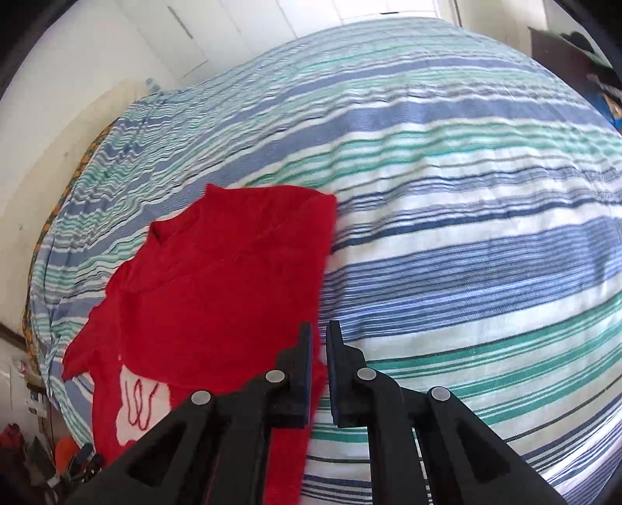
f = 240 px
### Could you estimate how far point x=325, y=68 is from the camera in centimetres? Answer in JSON.
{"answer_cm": 37.6}

### Could you estimate how far point x=234, y=345 is from the camera in centimetres? Answer in JSON.
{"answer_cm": 15.8}

### Could you estimate how far point x=248, y=300 is from the camera in centimetres? Answer in JSON.
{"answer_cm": 16.6}

